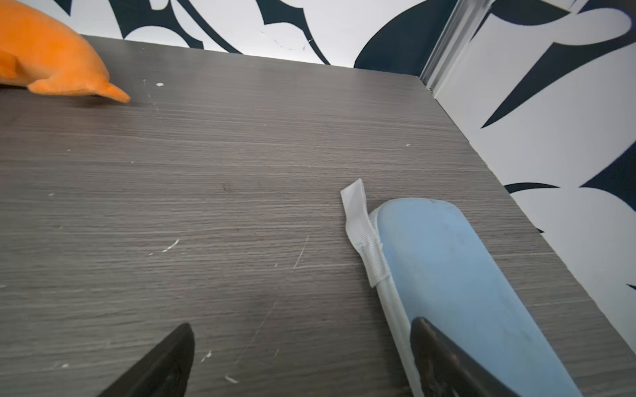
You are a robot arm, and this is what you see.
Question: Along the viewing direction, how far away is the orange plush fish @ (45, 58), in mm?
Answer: 197 mm

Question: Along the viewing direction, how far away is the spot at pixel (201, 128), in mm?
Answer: 239 mm

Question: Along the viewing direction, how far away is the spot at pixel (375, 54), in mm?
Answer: 407 mm

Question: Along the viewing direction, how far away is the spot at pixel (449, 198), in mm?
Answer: 239 mm

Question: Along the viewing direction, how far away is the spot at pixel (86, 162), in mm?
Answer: 190 mm

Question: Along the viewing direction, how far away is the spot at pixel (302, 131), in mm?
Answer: 266 mm

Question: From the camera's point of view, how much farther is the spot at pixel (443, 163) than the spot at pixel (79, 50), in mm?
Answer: 70 mm

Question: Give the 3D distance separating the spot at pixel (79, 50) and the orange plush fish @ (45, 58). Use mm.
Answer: 27 mm

